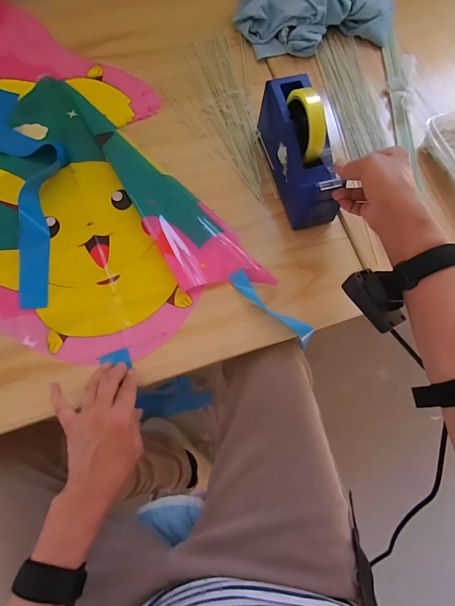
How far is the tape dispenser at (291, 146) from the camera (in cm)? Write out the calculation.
Opposite edges: (274, 79), (322, 224)
Real size ≈ 22.4 cm
Size in pixels = sqrt((322 - 274)^2 + (224 - 79)^2) = 153 px
Focal length ≈ 330 px
Distance = focal length * real size / size in pixels = 330 * 22.4 / 153 = 48.3 cm
